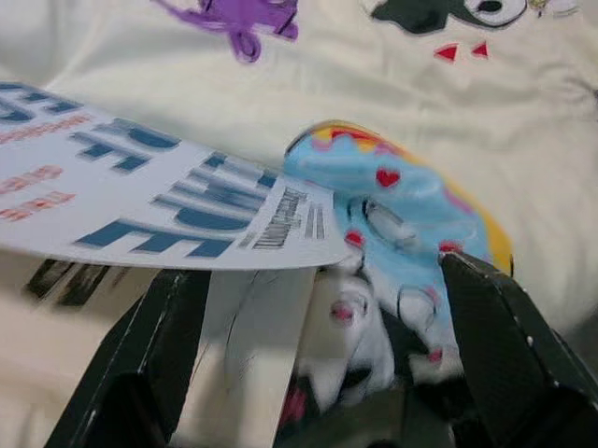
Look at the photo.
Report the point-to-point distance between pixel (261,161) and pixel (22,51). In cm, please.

14.4 cm

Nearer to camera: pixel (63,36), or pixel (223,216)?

pixel (223,216)

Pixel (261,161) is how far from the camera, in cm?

22.3 cm

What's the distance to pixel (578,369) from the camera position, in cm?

6.5 cm

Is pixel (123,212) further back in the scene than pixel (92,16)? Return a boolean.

false

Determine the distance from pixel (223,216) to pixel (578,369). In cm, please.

13.0 cm

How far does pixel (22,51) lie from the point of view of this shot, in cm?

21.0 cm

